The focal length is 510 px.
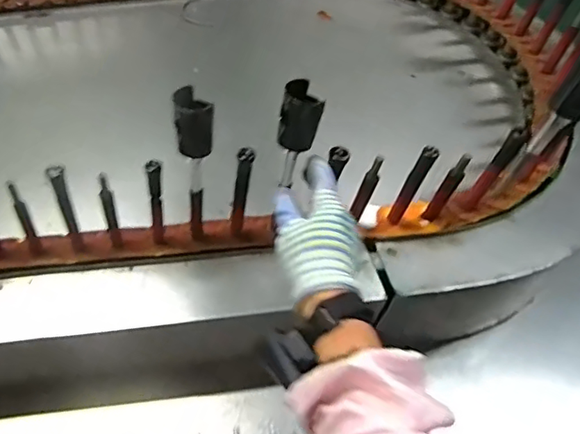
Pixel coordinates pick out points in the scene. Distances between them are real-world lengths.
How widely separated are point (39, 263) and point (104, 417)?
261 mm

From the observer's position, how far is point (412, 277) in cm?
68.9

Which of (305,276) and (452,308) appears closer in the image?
(305,276)

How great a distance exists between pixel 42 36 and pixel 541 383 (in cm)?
115.1

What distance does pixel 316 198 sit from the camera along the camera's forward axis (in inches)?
20.05

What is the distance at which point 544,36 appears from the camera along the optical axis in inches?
37.29

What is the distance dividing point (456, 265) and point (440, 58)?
19.55 inches

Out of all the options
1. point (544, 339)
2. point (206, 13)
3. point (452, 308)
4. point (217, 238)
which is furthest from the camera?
point (206, 13)

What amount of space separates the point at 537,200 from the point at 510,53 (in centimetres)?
35.2

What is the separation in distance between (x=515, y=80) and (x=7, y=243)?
891 mm

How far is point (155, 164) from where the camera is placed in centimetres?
53.6

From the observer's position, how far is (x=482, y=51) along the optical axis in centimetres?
105.1

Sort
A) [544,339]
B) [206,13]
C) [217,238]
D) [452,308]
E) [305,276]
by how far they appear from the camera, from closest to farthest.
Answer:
[305,276], [217,238], [452,308], [544,339], [206,13]

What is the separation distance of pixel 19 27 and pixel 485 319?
1.03m

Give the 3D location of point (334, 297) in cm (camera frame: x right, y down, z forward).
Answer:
(3.2, 6.7, 45.8)

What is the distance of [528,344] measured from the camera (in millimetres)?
992

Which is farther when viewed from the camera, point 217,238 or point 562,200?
point 562,200

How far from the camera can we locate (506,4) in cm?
100.8

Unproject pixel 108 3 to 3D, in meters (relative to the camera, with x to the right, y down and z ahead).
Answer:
(-0.388, -0.462, 1.017)

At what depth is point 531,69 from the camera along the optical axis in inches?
38.18

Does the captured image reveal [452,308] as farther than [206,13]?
No

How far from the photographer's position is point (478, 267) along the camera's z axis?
71.1cm

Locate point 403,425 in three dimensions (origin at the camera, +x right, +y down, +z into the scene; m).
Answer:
(0.069, 0.137, 0.373)
